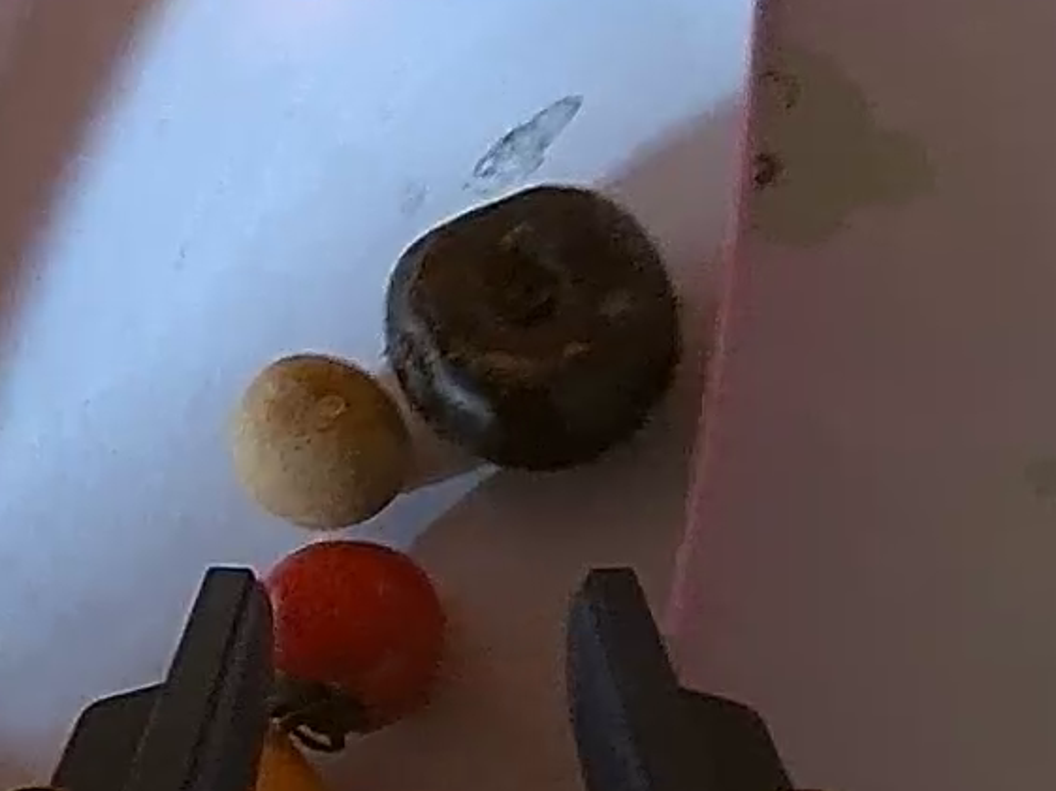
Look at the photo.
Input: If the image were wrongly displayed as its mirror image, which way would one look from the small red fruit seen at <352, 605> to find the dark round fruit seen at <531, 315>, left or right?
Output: left
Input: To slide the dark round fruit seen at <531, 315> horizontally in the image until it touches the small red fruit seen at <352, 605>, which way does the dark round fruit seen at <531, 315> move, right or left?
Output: left
